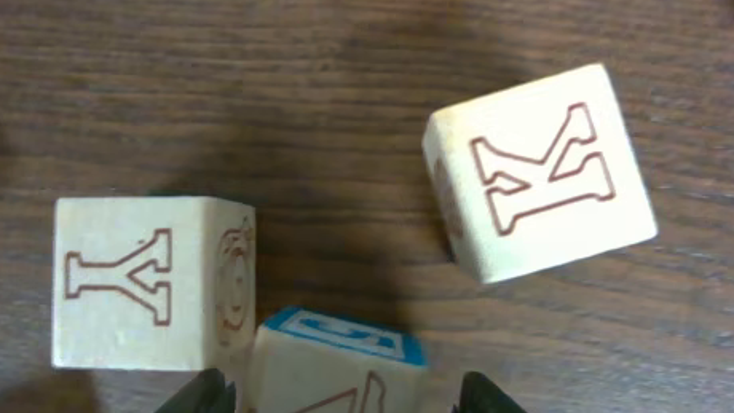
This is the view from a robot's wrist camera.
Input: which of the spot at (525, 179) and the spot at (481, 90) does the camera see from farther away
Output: The spot at (481, 90).
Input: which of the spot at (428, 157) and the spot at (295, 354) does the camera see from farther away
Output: The spot at (428, 157).
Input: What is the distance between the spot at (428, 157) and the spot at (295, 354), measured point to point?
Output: 5.0 cm.
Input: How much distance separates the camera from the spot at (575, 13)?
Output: 12.2 cm.
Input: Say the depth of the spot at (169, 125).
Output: 12.3 cm.
